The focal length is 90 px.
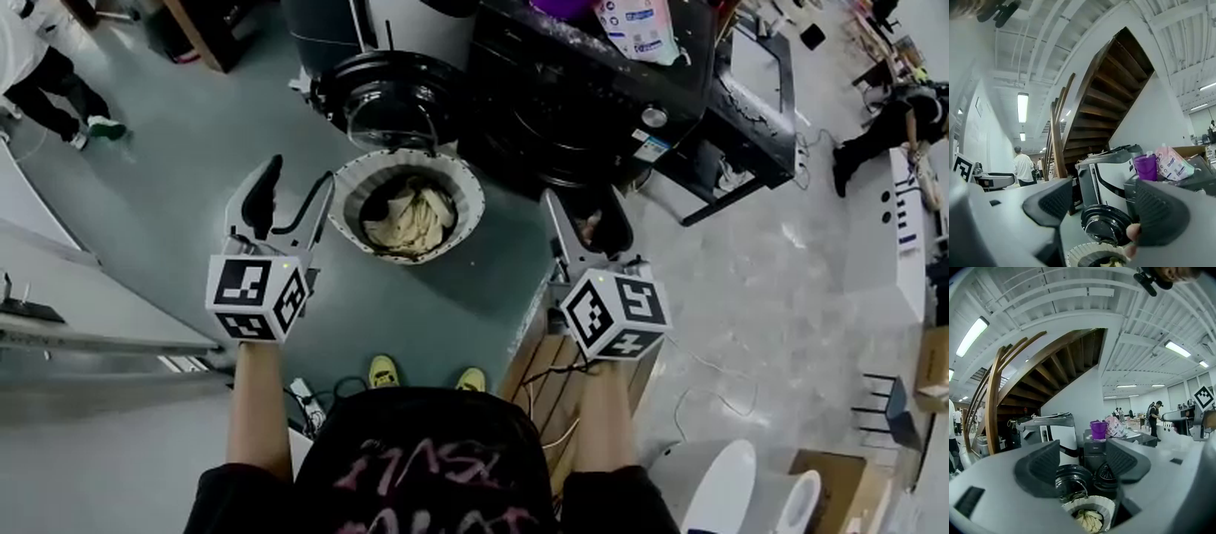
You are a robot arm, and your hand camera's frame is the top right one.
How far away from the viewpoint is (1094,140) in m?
2.24

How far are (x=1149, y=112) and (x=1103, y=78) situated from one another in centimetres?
118.0

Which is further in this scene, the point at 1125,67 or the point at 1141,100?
the point at 1141,100

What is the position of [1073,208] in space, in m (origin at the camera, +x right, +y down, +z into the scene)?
(-0.251, 1.448, 1.476)

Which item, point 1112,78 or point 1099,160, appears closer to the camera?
point 1099,160

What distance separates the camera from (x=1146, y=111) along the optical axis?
1544 mm

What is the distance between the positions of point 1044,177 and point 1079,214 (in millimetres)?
2344

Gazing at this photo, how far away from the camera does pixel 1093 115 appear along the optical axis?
1703 millimetres

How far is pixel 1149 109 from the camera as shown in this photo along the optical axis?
4.902 ft

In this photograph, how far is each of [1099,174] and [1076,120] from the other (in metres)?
0.97

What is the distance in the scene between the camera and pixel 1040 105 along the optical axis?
7.753 ft

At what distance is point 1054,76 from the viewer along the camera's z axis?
1.56 metres

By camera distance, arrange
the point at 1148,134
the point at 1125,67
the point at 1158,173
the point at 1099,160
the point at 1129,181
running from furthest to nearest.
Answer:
the point at 1148,134
the point at 1125,67
the point at 1099,160
the point at 1129,181
the point at 1158,173

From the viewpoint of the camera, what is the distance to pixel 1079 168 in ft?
3.64

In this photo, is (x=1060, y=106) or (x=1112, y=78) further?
(x=1060, y=106)

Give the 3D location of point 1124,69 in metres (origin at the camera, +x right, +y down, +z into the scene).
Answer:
(0.614, -1.044, 1.174)

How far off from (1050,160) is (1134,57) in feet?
9.91

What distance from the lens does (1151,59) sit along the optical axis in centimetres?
93.3

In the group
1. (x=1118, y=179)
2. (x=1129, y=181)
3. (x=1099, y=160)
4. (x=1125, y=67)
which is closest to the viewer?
(x=1129, y=181)

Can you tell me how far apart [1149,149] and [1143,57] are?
1.80m

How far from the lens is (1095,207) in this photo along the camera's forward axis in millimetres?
582

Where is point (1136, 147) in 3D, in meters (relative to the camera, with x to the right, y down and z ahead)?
(0.928, 0.249, 1.377)

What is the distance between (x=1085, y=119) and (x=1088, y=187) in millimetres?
1134
